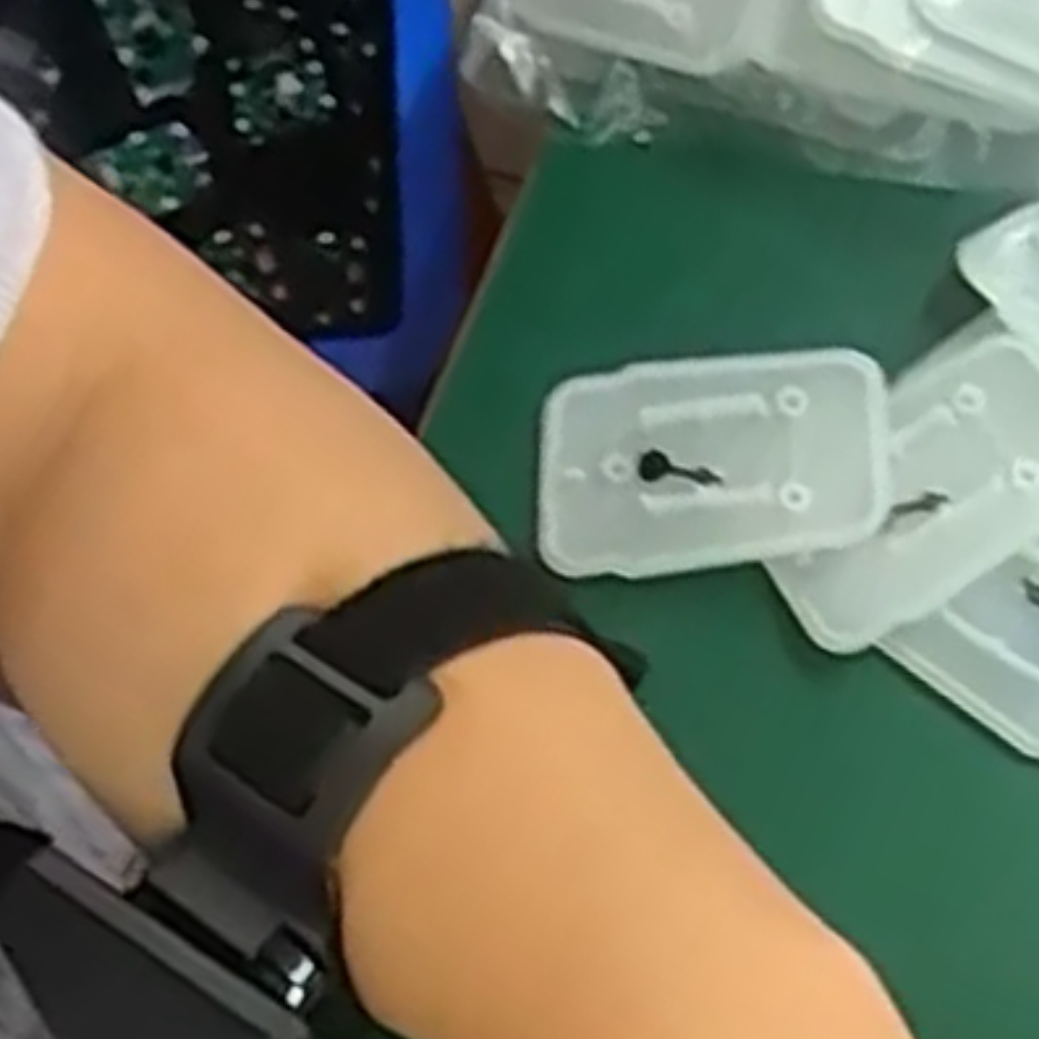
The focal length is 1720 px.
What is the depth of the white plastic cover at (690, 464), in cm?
33.7
